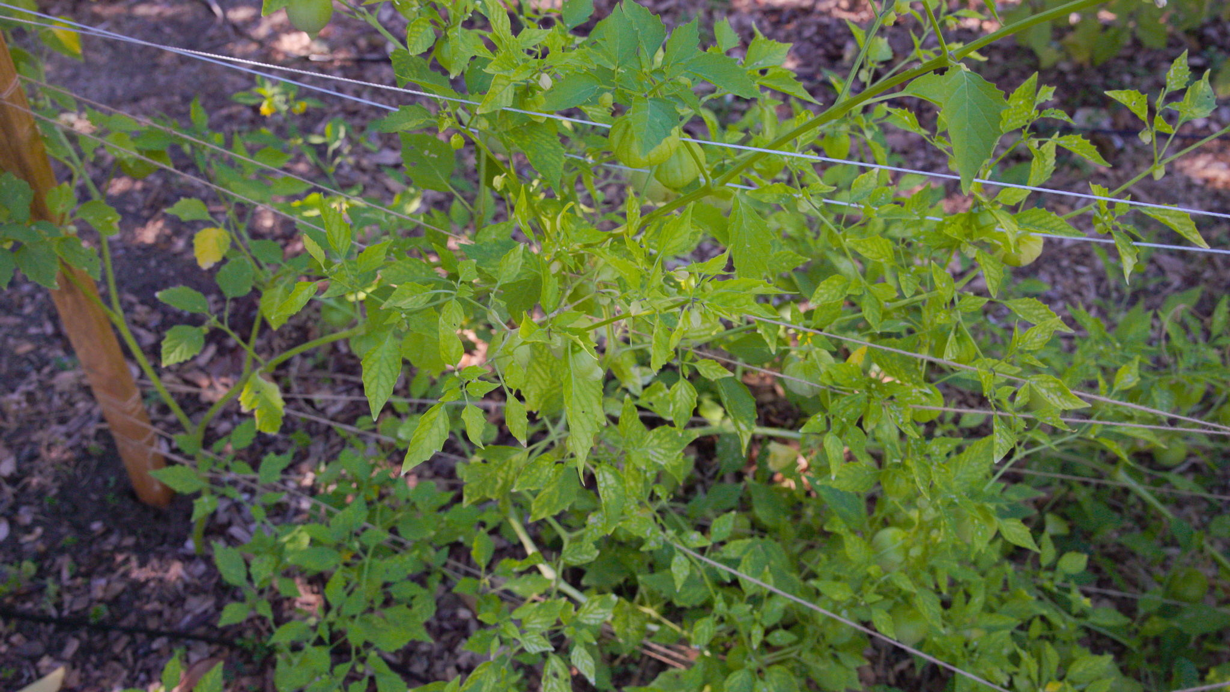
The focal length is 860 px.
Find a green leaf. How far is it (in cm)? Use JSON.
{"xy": [972, 121], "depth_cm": 57.1}
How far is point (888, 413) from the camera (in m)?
0.806
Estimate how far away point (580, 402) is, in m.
0.640
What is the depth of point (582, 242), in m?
0.713
